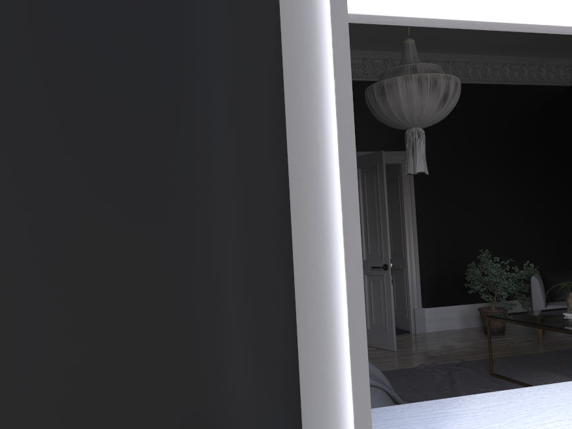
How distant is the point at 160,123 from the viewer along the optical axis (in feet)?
3.64

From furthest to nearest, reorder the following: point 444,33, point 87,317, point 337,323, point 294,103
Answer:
point 444,33 → point 294,103 → point 87,317 → point 337,323

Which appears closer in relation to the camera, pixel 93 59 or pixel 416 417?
pixel 93 59

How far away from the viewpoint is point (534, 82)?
8849 millimetres

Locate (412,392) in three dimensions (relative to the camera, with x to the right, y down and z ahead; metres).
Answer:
(1.09, 1.53, 5.01)

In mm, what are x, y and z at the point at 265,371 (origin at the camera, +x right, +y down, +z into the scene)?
(-41, 310, 1141)

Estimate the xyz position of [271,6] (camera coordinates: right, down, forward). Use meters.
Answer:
(-0.03, -0.43, 1.19)

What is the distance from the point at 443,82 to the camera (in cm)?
454

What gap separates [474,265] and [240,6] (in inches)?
308

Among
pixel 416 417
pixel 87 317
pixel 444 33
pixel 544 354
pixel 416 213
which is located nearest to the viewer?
pixel 87 317

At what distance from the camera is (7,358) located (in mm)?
1011

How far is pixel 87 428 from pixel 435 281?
7.58 meters

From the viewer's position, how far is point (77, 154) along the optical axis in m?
1.06

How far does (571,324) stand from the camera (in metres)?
4.76

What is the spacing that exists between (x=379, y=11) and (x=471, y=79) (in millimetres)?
7828

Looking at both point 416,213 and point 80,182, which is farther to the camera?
point 416,213

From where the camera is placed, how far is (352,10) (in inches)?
49.0

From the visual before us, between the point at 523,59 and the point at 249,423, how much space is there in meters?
8.83

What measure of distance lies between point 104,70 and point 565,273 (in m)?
7.14

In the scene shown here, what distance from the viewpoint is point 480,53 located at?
27.5 ft

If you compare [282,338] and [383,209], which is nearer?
[282,338]

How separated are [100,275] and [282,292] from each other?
35 centimetres

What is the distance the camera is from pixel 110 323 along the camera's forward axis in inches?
41.9
